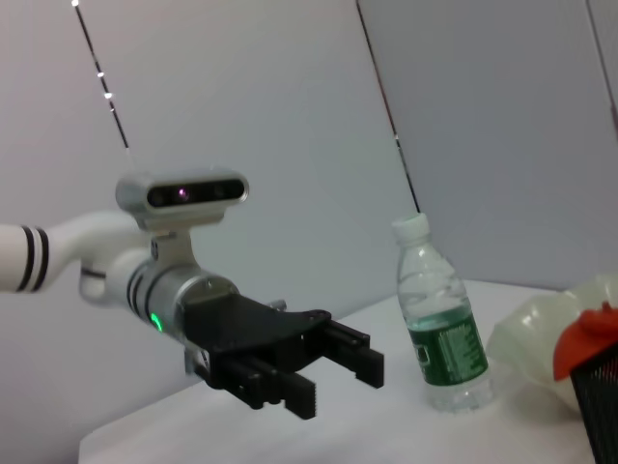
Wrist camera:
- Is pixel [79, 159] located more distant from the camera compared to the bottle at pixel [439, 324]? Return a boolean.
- True
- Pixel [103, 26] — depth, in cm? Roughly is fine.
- 81 cm
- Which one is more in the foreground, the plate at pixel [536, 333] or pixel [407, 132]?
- The plate at pixel [536, 333]
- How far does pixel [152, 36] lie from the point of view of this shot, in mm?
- 833 mm
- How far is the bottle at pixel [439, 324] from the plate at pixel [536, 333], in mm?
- 113 mm
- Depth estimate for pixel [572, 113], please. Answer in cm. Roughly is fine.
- 64 cm
